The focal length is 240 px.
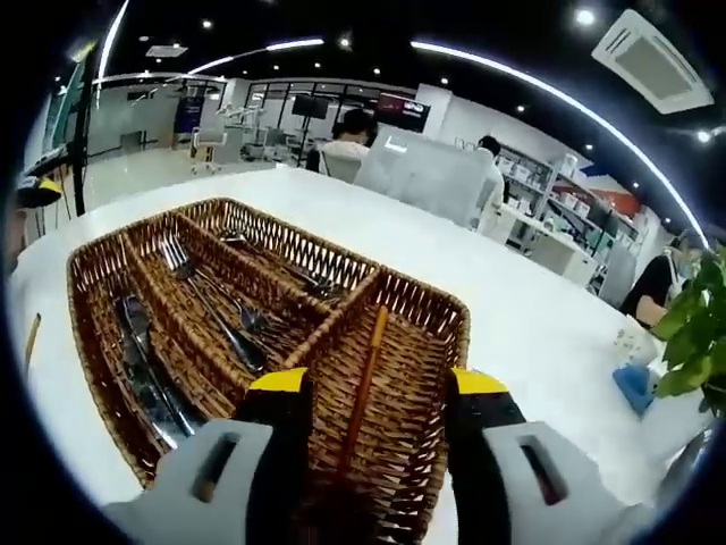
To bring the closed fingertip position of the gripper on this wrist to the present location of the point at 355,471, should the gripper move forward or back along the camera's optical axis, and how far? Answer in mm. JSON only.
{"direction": "back", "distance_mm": 23}

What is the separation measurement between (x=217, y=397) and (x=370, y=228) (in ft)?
1.305

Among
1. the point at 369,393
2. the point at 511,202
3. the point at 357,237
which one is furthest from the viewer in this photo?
the point at 511,202

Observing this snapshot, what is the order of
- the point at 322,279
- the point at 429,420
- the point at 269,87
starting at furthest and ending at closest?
the point at 269,87 → the point at 322,279 → the point at 429,420

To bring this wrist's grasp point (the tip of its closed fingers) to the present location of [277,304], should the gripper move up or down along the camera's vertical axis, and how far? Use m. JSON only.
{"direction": "up", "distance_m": 0.022}

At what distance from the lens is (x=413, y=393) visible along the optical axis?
0.168 meters

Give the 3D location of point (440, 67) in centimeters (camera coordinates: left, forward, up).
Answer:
(-111.1, 295.2, 336.2)

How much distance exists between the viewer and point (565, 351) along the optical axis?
0.272m

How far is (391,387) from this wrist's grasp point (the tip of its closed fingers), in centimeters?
5.8

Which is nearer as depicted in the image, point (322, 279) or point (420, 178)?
point (322, 279)

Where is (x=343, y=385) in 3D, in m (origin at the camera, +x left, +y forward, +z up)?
(0.024, 0.160, -0.088)

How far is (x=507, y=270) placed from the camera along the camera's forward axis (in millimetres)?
499

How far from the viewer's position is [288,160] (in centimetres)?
453.6

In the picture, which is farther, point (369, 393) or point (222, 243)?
point (222, 243)

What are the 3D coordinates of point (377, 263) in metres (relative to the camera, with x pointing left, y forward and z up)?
(-0.002, 0.236, 0.001)

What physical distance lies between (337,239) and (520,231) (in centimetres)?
402.3

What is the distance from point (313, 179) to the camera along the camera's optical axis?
0.736 metres

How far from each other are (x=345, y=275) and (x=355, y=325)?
0.195ft

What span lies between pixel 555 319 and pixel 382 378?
377mm

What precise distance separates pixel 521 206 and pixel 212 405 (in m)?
4.481

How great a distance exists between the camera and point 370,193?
760mm

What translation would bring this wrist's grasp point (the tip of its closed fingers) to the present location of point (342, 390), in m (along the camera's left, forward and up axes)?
(0.035, 0.029, -0.035)

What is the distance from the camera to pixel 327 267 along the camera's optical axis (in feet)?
0.852

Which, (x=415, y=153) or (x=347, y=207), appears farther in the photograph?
(x=415, y=153)

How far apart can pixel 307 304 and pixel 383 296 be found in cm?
9.2

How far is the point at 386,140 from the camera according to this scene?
2.813 ft

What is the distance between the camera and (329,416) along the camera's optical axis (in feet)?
0.444
